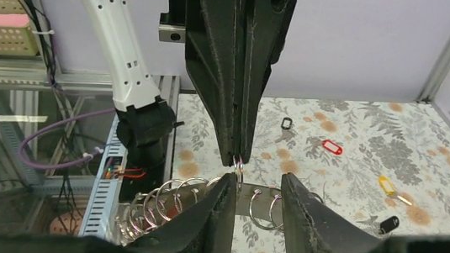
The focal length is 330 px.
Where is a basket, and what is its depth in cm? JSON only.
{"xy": [10, 33], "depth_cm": 79.3}
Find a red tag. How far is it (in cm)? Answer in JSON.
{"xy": [328, 144], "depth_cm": 74.7}
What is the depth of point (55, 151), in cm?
63.8
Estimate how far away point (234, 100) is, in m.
0.158
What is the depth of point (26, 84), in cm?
76.9
